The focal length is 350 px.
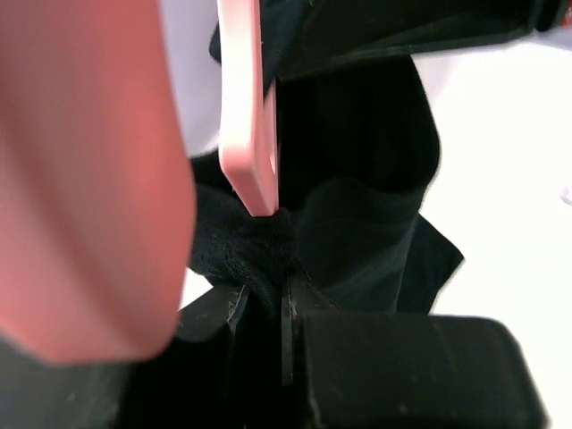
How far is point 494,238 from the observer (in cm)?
51.2

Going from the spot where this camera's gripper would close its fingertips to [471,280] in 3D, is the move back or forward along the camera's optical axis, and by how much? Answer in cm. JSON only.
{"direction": "forward", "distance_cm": 34.4}

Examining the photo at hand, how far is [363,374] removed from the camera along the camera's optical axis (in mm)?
30

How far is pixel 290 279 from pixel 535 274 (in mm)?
512

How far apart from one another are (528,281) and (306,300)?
516 mm

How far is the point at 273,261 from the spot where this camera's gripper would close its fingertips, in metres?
0.040

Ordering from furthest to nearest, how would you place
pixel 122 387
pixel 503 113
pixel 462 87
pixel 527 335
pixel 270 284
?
pixel 462 87
pixel 503 113
pixel 527 335
pixel 270 284
pixel 122 387

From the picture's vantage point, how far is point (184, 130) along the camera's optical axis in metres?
0.682

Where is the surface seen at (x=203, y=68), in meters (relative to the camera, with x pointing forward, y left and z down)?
(0.645, 0.147, -0.281)

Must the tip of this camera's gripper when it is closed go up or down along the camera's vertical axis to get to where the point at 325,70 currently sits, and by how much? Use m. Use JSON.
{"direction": "up", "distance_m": 0.069}

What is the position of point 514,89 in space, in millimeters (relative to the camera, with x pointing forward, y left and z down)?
(609, -409, -229)

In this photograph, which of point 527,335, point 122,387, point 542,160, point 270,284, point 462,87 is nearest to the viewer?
point 122,387

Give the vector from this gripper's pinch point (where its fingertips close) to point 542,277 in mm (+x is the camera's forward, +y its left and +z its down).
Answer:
(327, -365, 63)

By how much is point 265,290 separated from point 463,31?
103 millimetres

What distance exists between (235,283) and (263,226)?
19 millimetres

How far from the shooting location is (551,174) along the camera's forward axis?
532 millimetres

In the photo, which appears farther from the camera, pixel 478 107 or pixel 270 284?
pixel 478 107

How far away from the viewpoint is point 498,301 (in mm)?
475

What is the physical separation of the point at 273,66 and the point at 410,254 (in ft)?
1.515

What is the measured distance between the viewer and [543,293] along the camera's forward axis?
46.8 cm

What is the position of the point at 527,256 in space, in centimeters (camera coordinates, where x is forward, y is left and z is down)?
(49.1, -34.9, 5.3)

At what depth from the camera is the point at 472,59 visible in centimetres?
65.6

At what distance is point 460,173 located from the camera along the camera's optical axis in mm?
565

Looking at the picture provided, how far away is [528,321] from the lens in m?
0.458

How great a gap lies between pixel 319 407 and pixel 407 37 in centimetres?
12.1

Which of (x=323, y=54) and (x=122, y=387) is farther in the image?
(x=323, y=54)

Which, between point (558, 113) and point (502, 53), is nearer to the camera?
point (558, 113)
